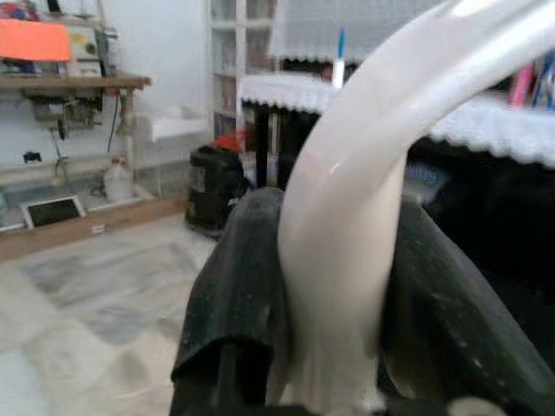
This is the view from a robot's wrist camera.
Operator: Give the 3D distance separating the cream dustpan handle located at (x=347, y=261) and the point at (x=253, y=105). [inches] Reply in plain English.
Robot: Measured point to point, the cream dustpan handle located at (x=347, y=261) and the point at (x=253, y=105) are 63 in apart.
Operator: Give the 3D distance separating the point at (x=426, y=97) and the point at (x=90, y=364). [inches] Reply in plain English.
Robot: Measured point to point, the point at (x=426, y=97) and the point at (x=90, y=364) are 47 in apart.
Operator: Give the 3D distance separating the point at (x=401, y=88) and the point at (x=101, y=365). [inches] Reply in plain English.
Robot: Measured point to point, the point at (x=401, y=88) and the point at (x=101, y=365) are 46 in apart.
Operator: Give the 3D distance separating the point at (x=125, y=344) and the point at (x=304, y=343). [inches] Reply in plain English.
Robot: Measured point to point, the point at (x=125, y=344) and the point at (x=304, y=343) are 46 in apart.
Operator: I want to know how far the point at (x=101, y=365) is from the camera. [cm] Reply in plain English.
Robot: Relative to the camera, the point at (x=101, y=365) sits at a depth of 99 cm.
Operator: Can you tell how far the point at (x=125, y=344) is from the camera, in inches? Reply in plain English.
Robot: The estimated depth of the point at (x=125, y=344) from the camera is 42 in.
